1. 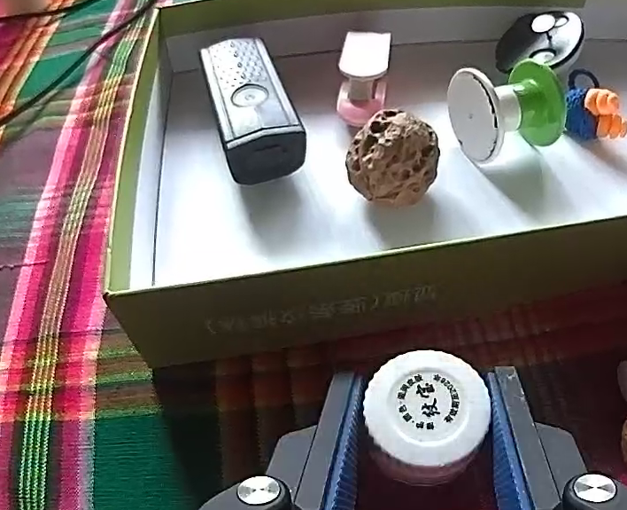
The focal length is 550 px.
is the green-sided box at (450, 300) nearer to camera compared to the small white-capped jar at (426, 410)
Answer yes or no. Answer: no
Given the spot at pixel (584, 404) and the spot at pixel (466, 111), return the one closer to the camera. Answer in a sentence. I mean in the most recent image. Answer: Of the spot at pixel (584, 404) and the spot at pixel (466, 111), the one in front from the camera's view is the spot at pixel (584, 404).
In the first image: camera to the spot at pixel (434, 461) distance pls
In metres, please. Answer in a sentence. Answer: The depth of the spot at pixel (434, 461) is 0.100m.
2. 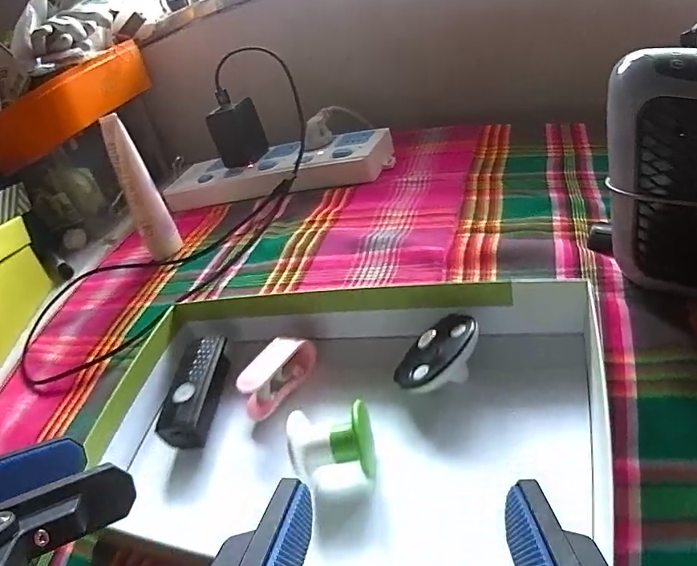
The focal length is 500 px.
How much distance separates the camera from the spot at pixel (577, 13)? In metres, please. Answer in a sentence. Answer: From the viewpoint of this photo, the spot at pixel (577, 13) is 0.431m away.
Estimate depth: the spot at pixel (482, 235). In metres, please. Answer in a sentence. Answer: The distance from the camera to the spot at pixel (482, 235) is 0.320m.
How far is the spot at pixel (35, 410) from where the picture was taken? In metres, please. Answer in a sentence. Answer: The distance between the lens and the spot at pixel (35, 410) is 0.323m.
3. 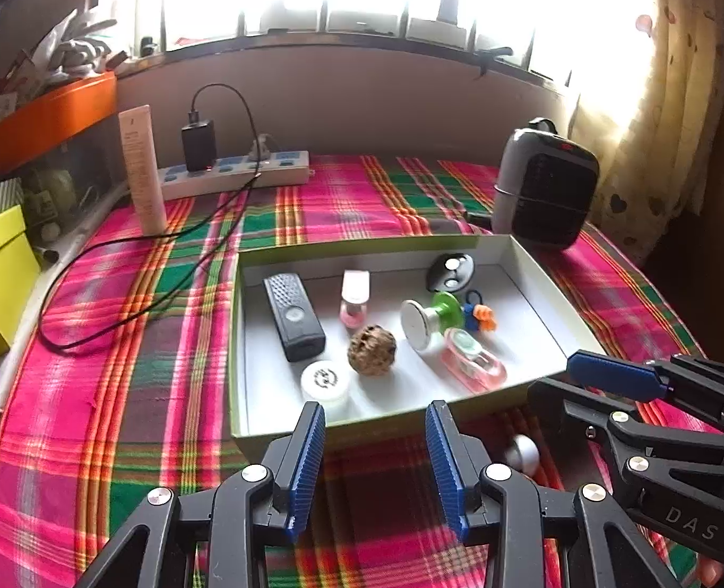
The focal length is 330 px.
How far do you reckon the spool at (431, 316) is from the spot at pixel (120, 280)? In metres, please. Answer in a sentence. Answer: The distance from the spool at (431, 316) to the spot at pixel (120, 280) is 0.281m.
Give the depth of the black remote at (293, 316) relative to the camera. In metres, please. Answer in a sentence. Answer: Seen from the camera, the black remote at (293, 316) lies at a depth of 0.202m.
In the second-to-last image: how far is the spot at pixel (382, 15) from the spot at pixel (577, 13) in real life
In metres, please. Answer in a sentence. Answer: The spot at pixel (577, 13) and the spot at pixel (382, 15) sit about 0.213m from each other.
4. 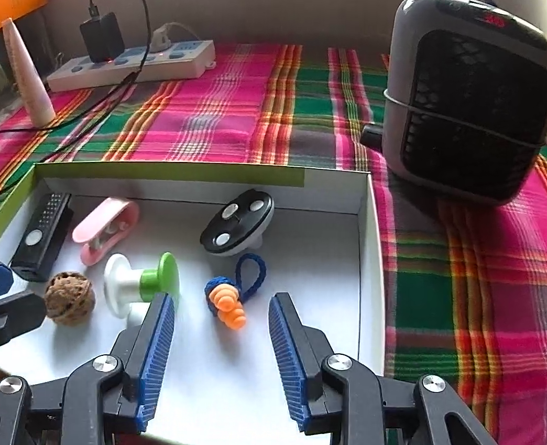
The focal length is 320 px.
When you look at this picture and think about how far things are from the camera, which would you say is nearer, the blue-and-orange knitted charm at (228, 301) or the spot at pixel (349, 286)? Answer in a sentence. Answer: The nearer to the camera, of the blue-and-orange knitted charm at (228, 301) and the spot at pixel (349, 286), is the blue-and-orange knitted charm at (228, 301).
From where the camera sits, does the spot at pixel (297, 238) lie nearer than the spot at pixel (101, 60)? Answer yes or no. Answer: yes
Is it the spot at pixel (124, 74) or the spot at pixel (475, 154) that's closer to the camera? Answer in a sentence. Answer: In the depth comparison of the spot at pixel (124, 74) and the spot at pixel (475, 154), the closer one is the spot at pixel (475, 154).
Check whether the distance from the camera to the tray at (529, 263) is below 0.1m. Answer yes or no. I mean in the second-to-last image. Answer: no
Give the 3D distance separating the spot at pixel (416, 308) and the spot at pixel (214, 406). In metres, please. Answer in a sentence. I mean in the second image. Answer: A straight line from the spot at pixel (416, 308) to the spot at pixel (214, 406) would be 0.117m long.
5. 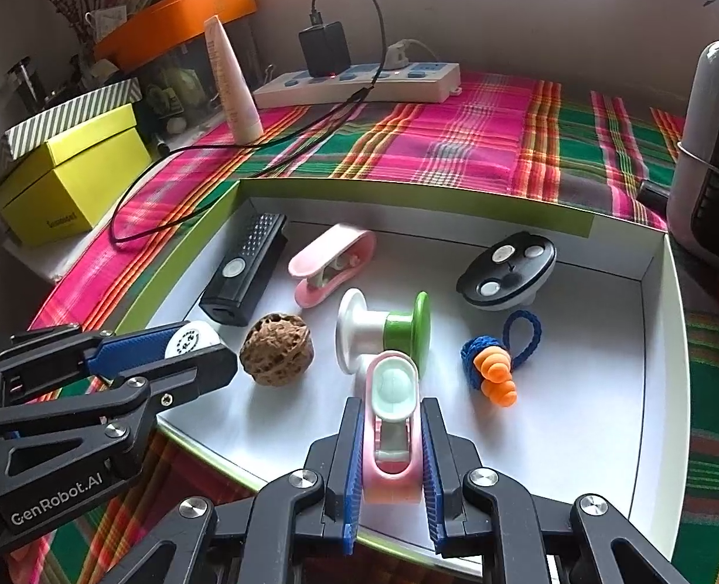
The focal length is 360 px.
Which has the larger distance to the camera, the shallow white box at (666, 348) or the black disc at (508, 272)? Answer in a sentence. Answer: For the shallow white box at (666, 348) versus the black disc at (508, 272), the deeper object is the black disc.
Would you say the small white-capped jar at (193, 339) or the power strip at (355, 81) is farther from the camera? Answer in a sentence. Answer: Looking at the small white-capped jar at (193, 339) and the power strip at (355, 81), the one further back is the power strip.
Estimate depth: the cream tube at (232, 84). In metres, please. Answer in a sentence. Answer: The depth of the cream tube at (232, 84) is 0.298m.
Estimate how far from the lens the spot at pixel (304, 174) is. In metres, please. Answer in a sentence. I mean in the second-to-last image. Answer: Along the camera's viewing axis, the spot at pixel (304, 174) is 0.180m out.
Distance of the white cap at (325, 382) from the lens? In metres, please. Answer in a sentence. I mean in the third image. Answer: The camera is separated from the white cap at (325, 382) by 0.172m.
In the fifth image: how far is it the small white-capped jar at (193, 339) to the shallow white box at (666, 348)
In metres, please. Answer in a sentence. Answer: The small white-capped jar at (193, 339) and the shallow white box at (666, 348) are 0.195m apart.
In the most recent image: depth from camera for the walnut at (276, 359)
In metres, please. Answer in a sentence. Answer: From where the picture was taken, the walnut at (276, 359) is about 0.138m away.
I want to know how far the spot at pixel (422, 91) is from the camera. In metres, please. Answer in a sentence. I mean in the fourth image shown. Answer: The picture puts the spot at pixel (422, 91) at a depth of 0.163m.
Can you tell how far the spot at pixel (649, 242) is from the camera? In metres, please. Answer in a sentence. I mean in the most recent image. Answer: The spot at pixel (649, 242) is at a depth of 0.123m.
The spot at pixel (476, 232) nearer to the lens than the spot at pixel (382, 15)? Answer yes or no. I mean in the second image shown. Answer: yes
